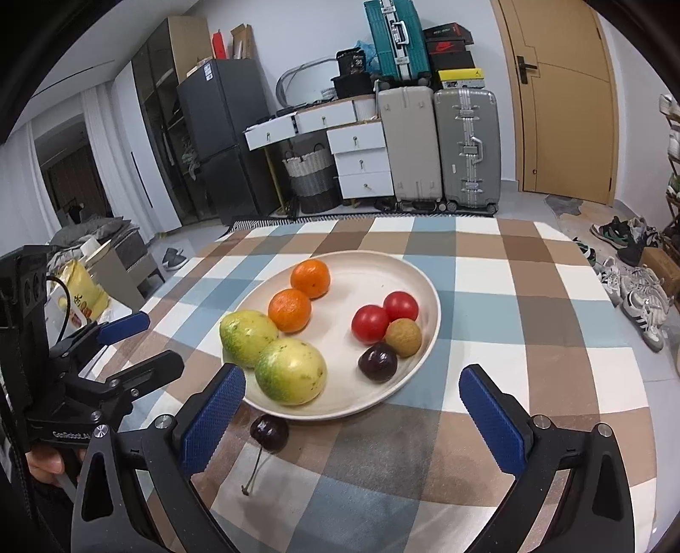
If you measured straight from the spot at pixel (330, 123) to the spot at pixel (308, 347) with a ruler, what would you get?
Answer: 1548 mm
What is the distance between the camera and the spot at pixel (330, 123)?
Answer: Maybe 1302 mm.
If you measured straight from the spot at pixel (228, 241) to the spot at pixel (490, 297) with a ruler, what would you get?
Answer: Straight line: 486 mm.
